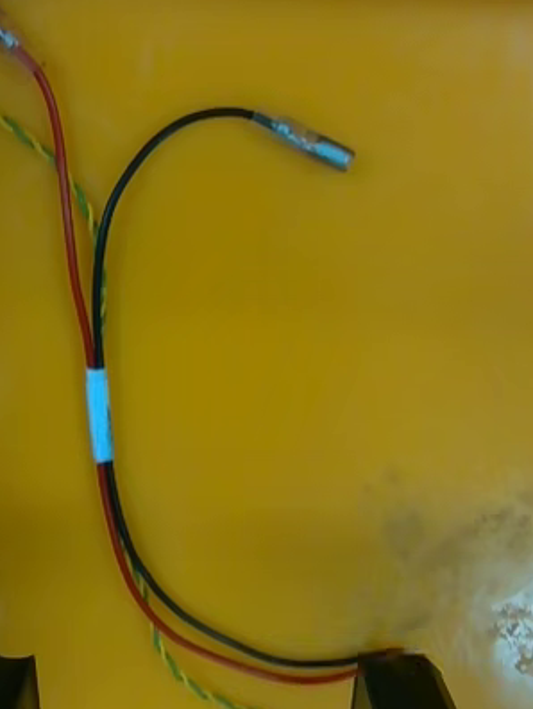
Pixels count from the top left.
1. When you look at this photo, can you tell me which of the two, point (233, 113) or point (322, 492), is positioned farther away from the camera that took it?
[a] point (233, 113)
[b] point (322, 492)
[b] point (322, 492)
2. Now find how far point (104, 567) is from point (322, 492).
[a] 17.1 cm
[b] 3.4 cm
[c] 9.9 cm
[d] 5.8 cm
[d] 5.8 cm
3. Tell me the distance from the camera to point (344, 590).
[a] 25.9 cm
[b] 52.6 cm
[c] 36.9 cm
[d] 18.2 cm
[d] 18.2 cm
4. Can you estimate how far point (233, 113) is from point (387, 438)?
[a] 8.1 cm
[b] 4.2 cm
[a] 8.1 cm
5. Find the distance between point (387, 438) and the camera.
[a] 16.9 cm
[b] 11.4 cm
[c] 25.2 cm
[a] 16.9 cm
6. Please tell me the depth of point (186, 586) as seen from the camera.
[a] 17.9 cm
[b] 3.8 cm
[c] 8.2 cm
[a] 17.9 cm
